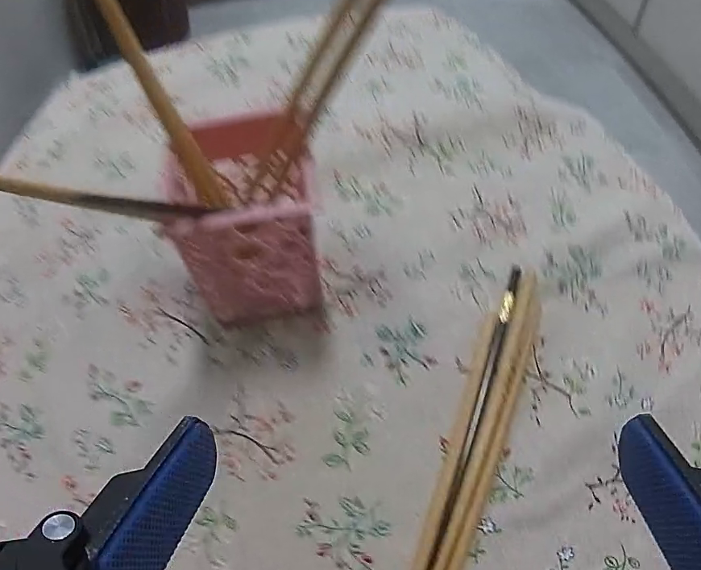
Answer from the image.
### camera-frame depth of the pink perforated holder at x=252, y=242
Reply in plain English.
The distance between the lens and the pink perforated holder at x=252, y=242 is 235 millimeters.

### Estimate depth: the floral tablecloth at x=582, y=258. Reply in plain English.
In camera coordinates, the floral tablecloth at x=582, y=258 has a depth of 310 millimeters.

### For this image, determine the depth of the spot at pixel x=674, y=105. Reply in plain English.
The camera depth at the spot at pixel x=674, y=105 is 804 millimeters.

